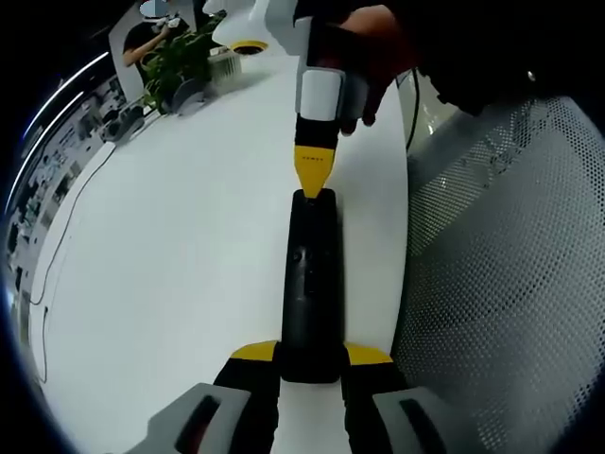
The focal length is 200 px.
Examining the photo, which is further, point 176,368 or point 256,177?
point 256,177

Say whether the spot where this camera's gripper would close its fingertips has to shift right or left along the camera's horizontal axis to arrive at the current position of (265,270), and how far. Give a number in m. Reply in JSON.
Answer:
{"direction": "left", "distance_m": 0.033}

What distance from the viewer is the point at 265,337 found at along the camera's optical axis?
0.412ft

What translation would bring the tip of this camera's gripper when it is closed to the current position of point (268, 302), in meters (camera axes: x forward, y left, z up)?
(0.014, 0.029, 0.007)

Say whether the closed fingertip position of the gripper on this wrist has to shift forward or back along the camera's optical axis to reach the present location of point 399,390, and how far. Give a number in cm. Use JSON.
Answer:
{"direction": "back", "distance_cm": 6.7}

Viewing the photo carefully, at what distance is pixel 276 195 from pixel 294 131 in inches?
4.99

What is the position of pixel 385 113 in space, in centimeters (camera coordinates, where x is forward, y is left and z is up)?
(28.4, -13.0, 22.7)

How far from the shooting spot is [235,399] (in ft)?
0.166

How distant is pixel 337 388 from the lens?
0.107 m

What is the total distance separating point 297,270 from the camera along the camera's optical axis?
0.393 ft

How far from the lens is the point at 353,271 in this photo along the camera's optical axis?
14.8 centimetres

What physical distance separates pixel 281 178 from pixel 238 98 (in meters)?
0.323

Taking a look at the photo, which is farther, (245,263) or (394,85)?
(394,85)

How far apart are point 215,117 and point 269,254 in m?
0.327

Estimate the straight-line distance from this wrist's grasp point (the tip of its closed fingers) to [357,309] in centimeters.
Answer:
3.6

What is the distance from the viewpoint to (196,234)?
0.551 ft

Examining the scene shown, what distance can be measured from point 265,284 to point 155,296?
111mm

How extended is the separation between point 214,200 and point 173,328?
0.433 ft

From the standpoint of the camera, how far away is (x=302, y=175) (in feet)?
0.448

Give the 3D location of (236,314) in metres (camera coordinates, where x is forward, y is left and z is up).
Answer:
(0.133, 0.055, -0.053)

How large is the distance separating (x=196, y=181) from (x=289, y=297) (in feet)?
0.621

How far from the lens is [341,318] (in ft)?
0.431

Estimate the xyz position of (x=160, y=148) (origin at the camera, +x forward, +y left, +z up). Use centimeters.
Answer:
(26.5, 28.6, 17.5)

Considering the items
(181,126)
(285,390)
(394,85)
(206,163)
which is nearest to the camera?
(285,390)

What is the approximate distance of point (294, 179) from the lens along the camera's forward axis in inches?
7.76

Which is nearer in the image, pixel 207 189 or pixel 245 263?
pixel 245 263

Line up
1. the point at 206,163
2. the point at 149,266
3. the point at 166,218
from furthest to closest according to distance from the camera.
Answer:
the point at 206,163 > the point at 166,218 > the point at 149,266
